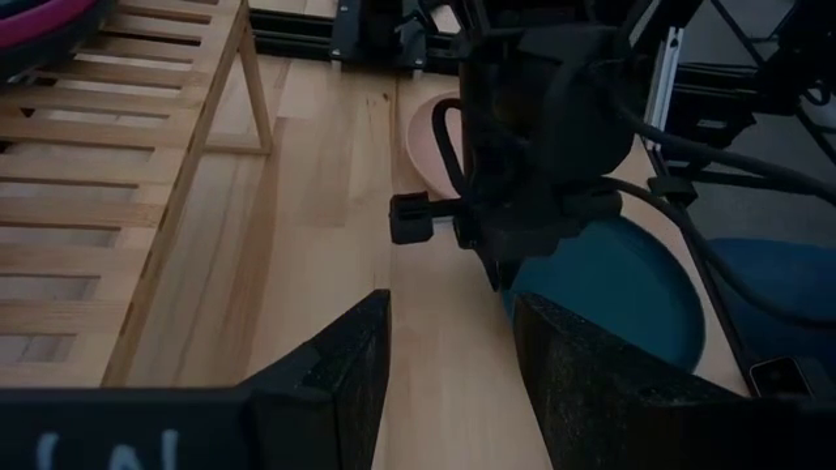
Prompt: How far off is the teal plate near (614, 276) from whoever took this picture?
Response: The teal plate lies at roughly 0.429 m from the camera.

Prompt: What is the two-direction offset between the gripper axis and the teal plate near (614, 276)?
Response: To center the teal plate near (614, 276) on the tool axis, the gripper moves 0.186 m right and 0.127 m down.

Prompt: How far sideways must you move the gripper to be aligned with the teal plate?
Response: The left/right displacement of the teal plate relative to the tool tip is 0.186 m right.

